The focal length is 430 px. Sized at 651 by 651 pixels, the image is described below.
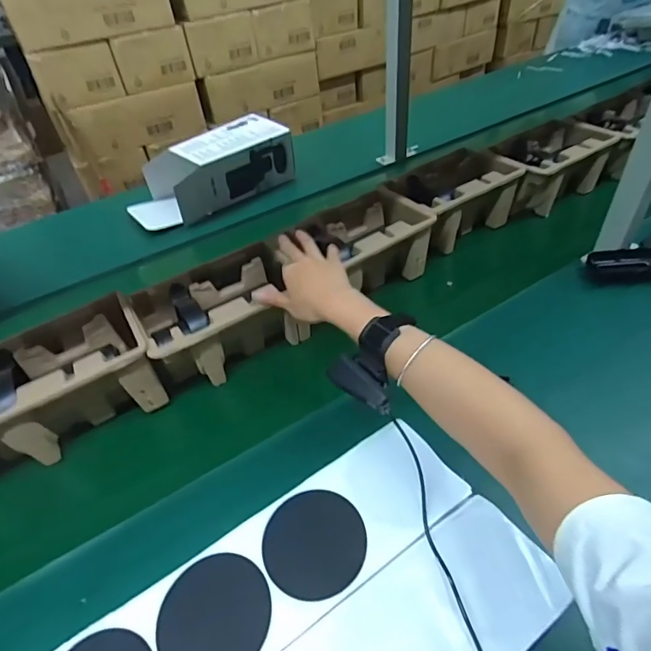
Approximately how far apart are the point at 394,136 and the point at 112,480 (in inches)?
35.40

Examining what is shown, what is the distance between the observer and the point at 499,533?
0.394 meters

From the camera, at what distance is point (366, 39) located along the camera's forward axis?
6.863ft

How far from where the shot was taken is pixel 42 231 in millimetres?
1034

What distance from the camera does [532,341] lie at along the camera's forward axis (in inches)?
29.72

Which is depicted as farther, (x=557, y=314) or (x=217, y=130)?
(x=217, y=130)

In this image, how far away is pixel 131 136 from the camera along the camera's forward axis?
62.92 inches

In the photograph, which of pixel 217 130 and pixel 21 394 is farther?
pixel 217 130

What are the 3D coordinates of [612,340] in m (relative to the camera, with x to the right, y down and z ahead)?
(0.443, 0.023, 0.668)

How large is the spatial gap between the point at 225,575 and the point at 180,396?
261mm

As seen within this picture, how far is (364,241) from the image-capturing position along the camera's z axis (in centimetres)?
62.4

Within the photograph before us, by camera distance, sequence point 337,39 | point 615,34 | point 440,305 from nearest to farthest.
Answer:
1. point 440,305
2. point 615,34
3. point 337,39

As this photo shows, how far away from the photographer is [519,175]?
737 mm

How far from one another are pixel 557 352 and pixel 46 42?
172.8cm

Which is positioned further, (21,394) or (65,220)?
(65,220)

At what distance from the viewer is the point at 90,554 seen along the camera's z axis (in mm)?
426

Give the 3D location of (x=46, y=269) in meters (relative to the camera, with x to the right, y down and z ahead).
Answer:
(-0.577, -0.116, 0.893)

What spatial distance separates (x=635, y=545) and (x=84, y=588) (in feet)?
1.503

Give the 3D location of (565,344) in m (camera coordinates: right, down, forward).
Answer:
(0.399, 0.032, 0.717)

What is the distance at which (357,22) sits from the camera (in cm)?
203.2

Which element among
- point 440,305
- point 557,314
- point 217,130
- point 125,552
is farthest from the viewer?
point 217,130

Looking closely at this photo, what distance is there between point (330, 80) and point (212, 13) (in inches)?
31.50

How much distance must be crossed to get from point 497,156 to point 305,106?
1.353 meters
